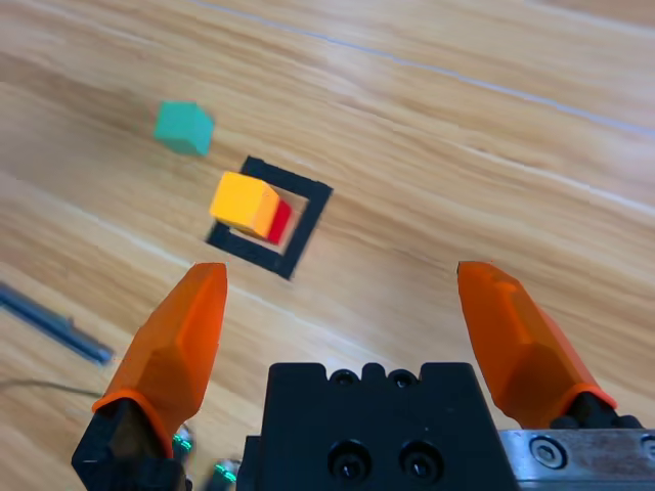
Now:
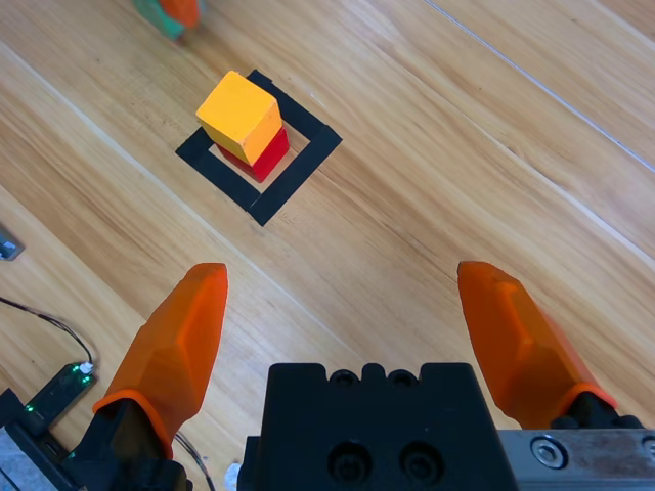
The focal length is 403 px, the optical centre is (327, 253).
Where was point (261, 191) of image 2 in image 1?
[280, 252]
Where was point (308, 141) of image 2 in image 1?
[306, 199]
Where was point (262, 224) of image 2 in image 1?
[288, 279]
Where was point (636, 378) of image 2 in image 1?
out of view
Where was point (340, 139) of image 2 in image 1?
[331, 189]
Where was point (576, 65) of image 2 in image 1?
[518, 59]
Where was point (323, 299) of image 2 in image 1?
[357, 328]
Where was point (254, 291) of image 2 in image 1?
[297, 337]
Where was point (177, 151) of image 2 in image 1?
[206, 240]
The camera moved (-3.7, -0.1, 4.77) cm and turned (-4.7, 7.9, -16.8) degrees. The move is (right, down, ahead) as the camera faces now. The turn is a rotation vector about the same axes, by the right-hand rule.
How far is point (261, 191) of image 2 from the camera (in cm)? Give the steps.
Match in image 1: (280, 252)
Lens distortion: small
Corrected for the turn = (280, 252) rotated by (4.7, -7.9, 16.8) degrees = (230, 197)
Disparity in x = 230 - 261 = -31 px
Pixels from centre = 230 - 327 = -97 px
Depth = (focal length × move right - pixels from centre × move ahead) / disparity = (403 × (-3.7) - (-97) × 4.77) / (-31) = (-1491.1 - (-462.69)) / (-31) = -1028.41 / (-31) = 33.2 cm
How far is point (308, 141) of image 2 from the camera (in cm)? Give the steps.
Match in image 1: (306, 199)
Lens distortion: small
Corrected for the turn = (306, 199) rotated by (4.7, -7.9, 16.8) degrees = (272, 152)
Disparity in x = 272 - 308 = -36 px
Pixels from centre = 272 - 327 = -55 px
Depth = (focal length × move right - pixels from centre × move ahead) / disparity = (403 × (-3.7) - (-55) × 4.77) / (-36) = (-1491.1 - (-262.35)) / (-36) = -1228.75 / (-36) = 34.1 cm
